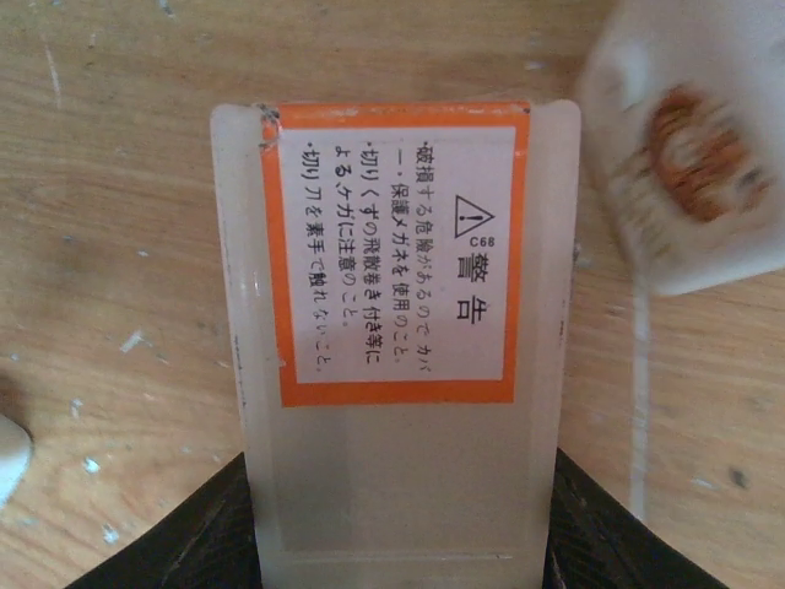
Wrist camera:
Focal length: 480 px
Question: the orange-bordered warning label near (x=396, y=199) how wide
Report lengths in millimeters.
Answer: I'd say 35 millimeters.

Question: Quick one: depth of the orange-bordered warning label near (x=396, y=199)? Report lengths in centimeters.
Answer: Roughly 6.5 centimeters.

